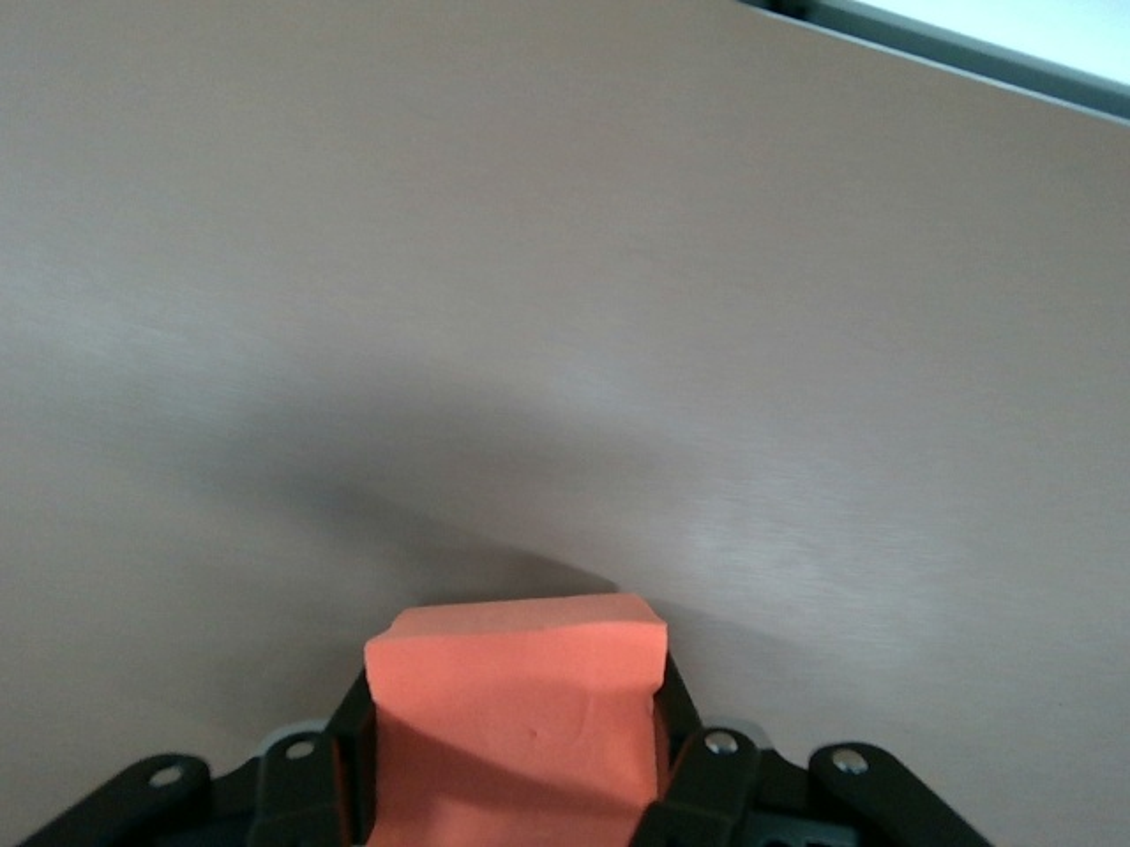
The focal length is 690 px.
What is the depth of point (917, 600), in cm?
19.6
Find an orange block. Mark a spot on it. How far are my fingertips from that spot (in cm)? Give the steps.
Where the fingertips would meet: pixel (524, 674), depth ≈ 16.4 cm
Orange block: pixel (516, 727), depth ≈ 13.1 cm
Forward = object depth - fingertip depth = 13.1 - 16.4 = -3.3 cm
Right of the fingertips ≈ 0.1 cm
Down from the fingertips ≈ -0.2 cm
Total distance = √(forward² + right² + down²) = √((-3.3)² + 0.1² + (-0.2)²) = 3.3 cm
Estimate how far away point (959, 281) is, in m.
0.206
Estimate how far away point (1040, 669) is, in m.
0.192
